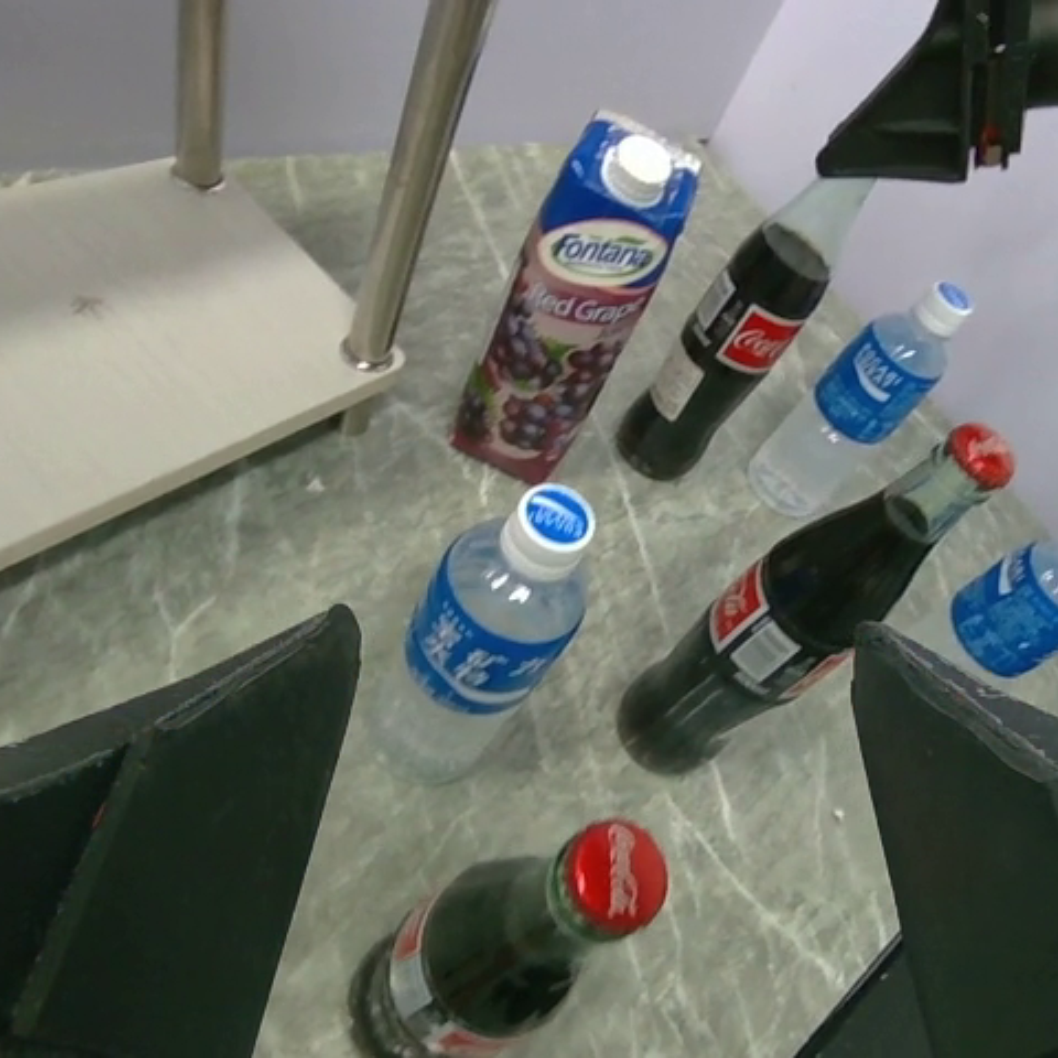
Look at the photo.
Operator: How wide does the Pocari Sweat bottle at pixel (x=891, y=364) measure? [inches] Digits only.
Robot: 2.5
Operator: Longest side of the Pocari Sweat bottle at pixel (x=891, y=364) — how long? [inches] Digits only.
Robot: 8.4
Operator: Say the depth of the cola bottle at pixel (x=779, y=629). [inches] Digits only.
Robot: 15.1
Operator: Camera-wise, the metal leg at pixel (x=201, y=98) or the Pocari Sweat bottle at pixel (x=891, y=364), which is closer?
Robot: metal leg
